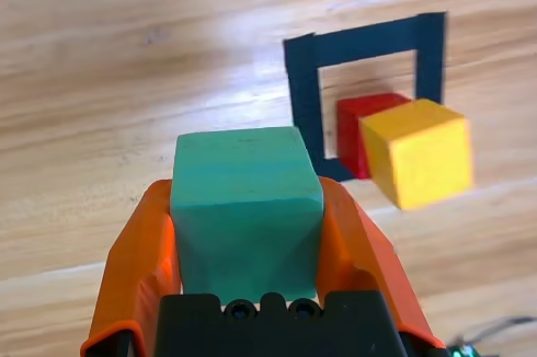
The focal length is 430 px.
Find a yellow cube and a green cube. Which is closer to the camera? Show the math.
Yellow cube: at (419, 152), depth ≈ 20.7 cm
Green cube: at (247, 205), depth ≈ 11.1 cm
Comparison: 11.1 < 20.7
Closer to the camera: green cube
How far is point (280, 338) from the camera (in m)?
0.070
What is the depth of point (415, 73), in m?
0.275
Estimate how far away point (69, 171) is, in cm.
28.0
